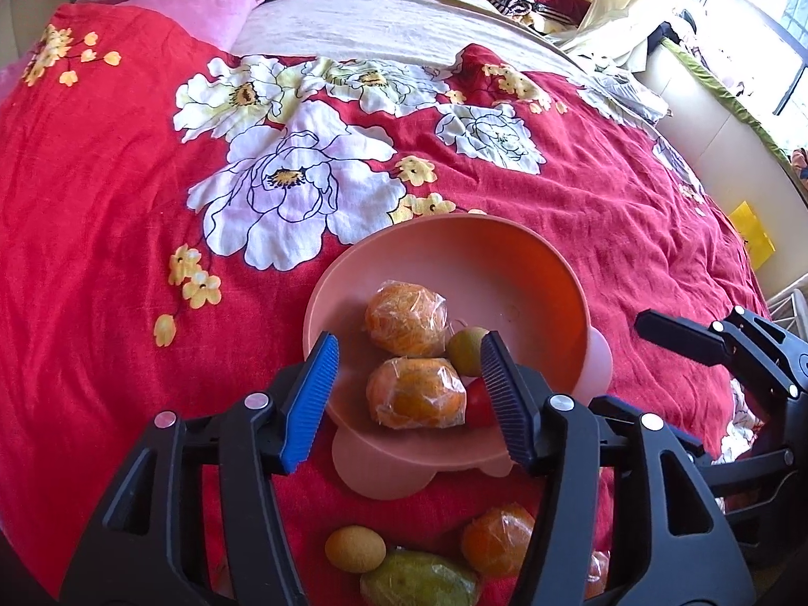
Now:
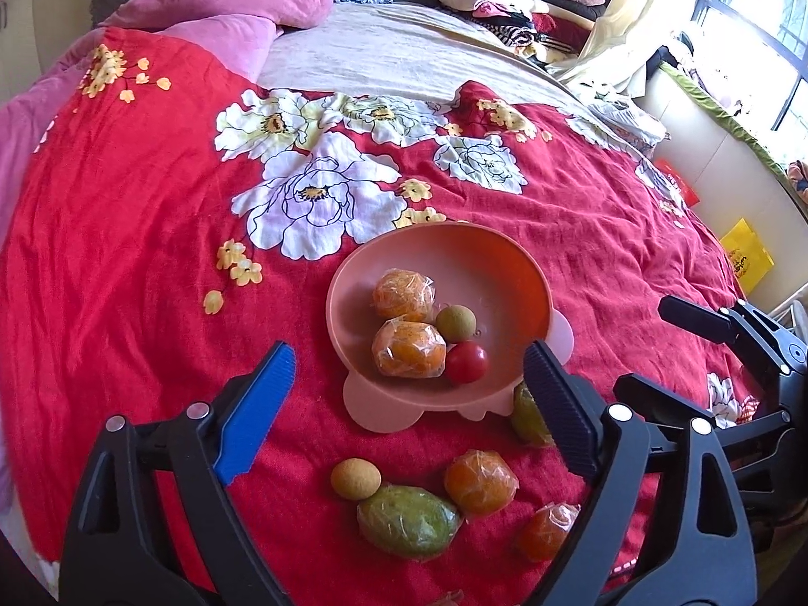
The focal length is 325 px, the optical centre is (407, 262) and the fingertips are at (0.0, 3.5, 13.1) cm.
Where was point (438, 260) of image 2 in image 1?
[448, 264]
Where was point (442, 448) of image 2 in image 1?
[459, 513]
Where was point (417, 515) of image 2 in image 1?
[432, 593]
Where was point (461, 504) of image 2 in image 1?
[482, 571]
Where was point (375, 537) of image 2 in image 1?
out of view
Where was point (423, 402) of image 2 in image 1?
[435, 460]
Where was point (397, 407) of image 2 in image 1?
[403, 469]
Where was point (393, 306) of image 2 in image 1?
[393, 337]
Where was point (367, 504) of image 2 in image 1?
[372, 579]
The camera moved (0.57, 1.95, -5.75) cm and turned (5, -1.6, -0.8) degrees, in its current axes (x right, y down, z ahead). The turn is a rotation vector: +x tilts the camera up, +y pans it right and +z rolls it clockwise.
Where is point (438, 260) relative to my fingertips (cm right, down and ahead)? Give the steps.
Match in image 1: (448, 264)
Lens distortion: small
Corrected for the turn = (448, 264) rotated by (-5, 1.6, 0.8) degrees = (457, 293)
Disparity in y = 293 − 260 = 33 px
Pixels from centre = 293 − 262 = 31 px
Depth = (focal length × move down − pixels from centre × move ahead) / disparity = (325 × 1.95 − 31 × (-5.75)) / 33 = (633.75 − (-178.25)) / 33 = 812 / 33 = 24.6 cm
Right of the camera = (x − centre x) × depth / focal length = (438 − 407) × 24.6 / 325 = 2.3 cm
Down from the camera = (y − centre y) × depth / focal length = (260 − 262) × 24.6 / 325 = -0.2 cm
From the fingertips = (right, down, depth) − fingertips = (2.3, -0.2, 24.6) − (0.0, 3.5, 13.1) = (2.3, -3.7, 11.5) cm
Between the fingers? no
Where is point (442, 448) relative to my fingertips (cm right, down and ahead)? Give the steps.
Match in image 1: (459, 513)
Lens distortion: too large to triangulate
Estimated depth ≈ 17.0 cm
Right of the camera ≈ 2.1 cm
Down from the camera ≈ 11.2 cm
From the fingertips = (right, down, depth) − fingertips = (2.1, 11.2, 17.0) − (0.0, 3.5, 13.1) = (2.1, 7.7, 3.9) cm
Between the fingers? no
